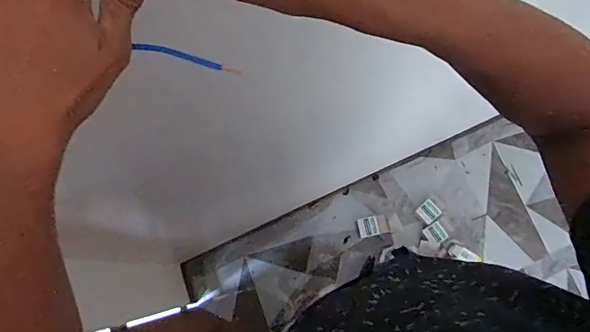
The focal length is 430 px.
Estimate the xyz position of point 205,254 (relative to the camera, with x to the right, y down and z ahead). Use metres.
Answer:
(-0.374, 0.371, 1.807)

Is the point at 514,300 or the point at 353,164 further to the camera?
the point at 353,164

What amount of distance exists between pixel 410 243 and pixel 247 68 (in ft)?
3.327

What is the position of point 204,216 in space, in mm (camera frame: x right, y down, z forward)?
(-378, 210, 1797)

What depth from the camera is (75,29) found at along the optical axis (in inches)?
8.82

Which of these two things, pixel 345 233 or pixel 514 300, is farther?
pixel 345 233

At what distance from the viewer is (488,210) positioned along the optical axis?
1861mm

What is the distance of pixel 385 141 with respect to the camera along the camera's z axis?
1.913 meters

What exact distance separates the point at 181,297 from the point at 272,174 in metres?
0.628

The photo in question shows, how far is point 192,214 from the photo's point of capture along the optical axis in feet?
5.825

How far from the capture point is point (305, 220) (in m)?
1.886

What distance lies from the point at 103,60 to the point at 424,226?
68.66 inches

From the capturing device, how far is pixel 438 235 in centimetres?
180.0

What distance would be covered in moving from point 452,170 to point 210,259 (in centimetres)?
111.0

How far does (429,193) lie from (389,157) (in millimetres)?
230

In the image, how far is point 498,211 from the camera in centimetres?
184.6

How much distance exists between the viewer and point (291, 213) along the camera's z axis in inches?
74.82

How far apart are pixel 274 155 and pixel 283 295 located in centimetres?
60.1

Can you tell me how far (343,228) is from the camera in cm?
186.3

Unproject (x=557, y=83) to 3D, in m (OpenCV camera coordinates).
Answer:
(0.199, -0.063, 0.326)

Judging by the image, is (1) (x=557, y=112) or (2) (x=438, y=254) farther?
(2) (x=438, y=254)

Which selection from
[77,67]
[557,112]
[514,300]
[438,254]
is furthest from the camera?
[438,254]

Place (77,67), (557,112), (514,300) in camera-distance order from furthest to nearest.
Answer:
(514,300) → (557,112) → (77,67)
